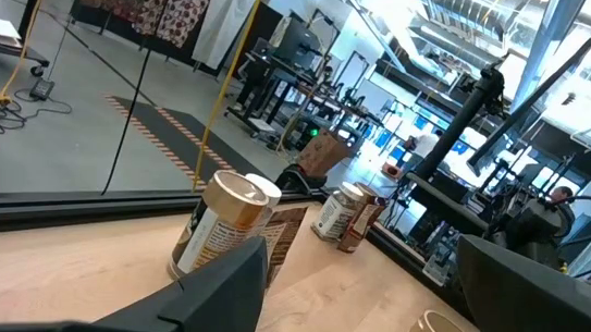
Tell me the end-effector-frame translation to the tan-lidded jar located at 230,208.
96 mm left, then 64 mm down, then 194 mm forward
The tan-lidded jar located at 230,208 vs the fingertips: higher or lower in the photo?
higher
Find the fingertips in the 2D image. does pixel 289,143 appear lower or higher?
higher
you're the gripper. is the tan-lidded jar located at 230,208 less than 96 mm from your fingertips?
no
